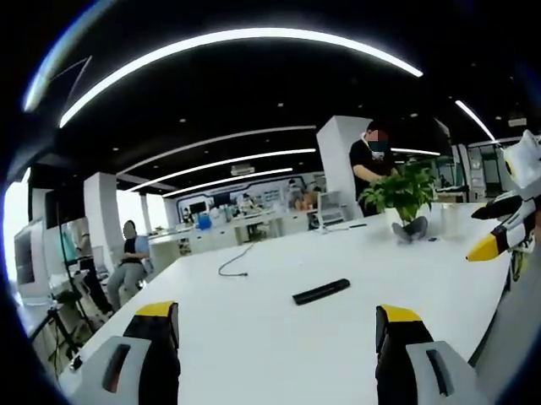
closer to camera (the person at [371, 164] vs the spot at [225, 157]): person at [371, 164]
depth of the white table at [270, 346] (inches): 10.1
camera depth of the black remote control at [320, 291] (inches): 15.9
